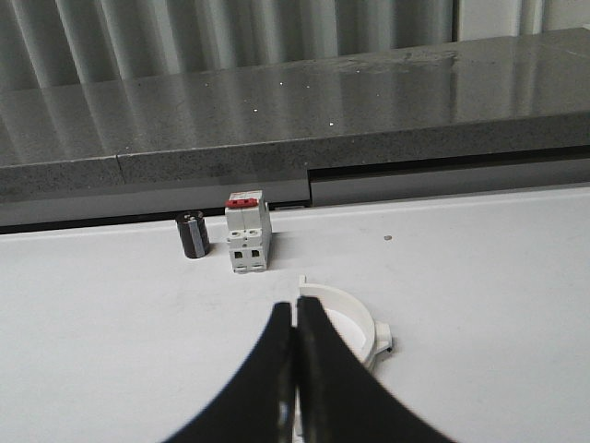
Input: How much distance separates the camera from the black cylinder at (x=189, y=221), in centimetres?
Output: 49.4 cm
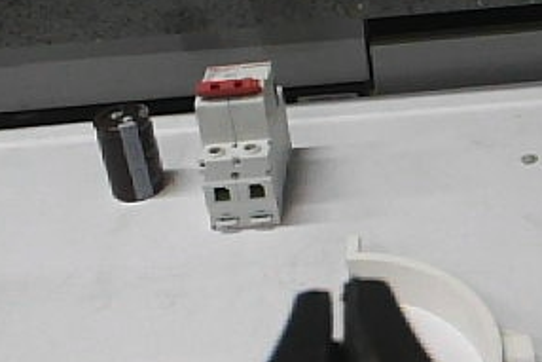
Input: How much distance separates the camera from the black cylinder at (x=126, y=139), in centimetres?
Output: 49.4 cm
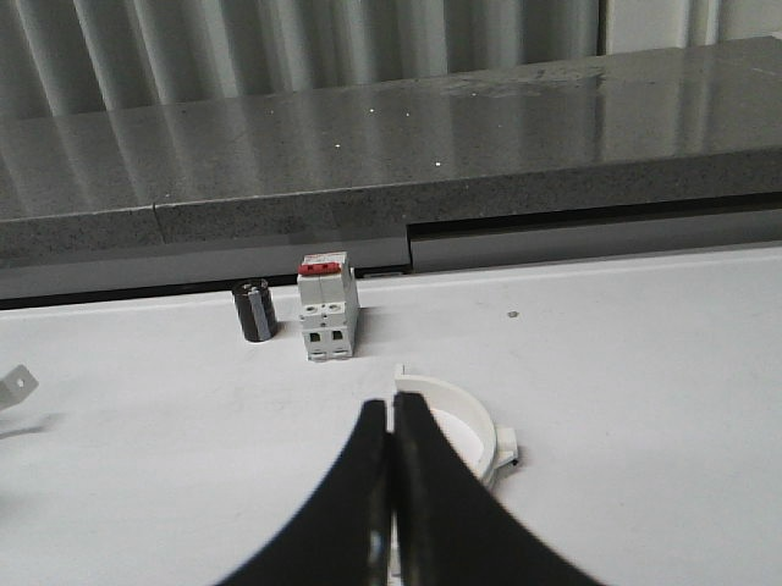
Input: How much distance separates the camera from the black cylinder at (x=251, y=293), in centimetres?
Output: 49.2 cm
